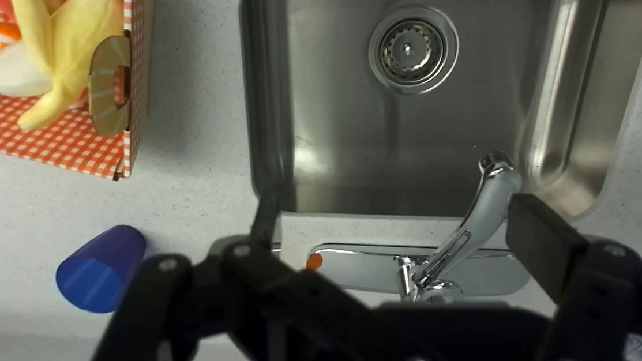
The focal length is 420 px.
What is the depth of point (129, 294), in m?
0.10
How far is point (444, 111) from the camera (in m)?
0.59
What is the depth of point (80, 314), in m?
0.59
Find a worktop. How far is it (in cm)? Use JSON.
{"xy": [200, 188], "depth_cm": 49.2}
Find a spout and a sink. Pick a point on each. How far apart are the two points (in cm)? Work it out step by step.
Spout: pixel (485, 202), depth ≈ 30.8 cm
Sink: pixel (338, 136), depth ≈ 61.8 cm
Difference in the image plane ≈ 10.7 cm
Depth difference = 61.8 − 30.8 = 31.0 cm
Straight-line distance = √(difference in the image plane² + depth difference²) = √(10.7² + 31.0²) = 32.8 cm
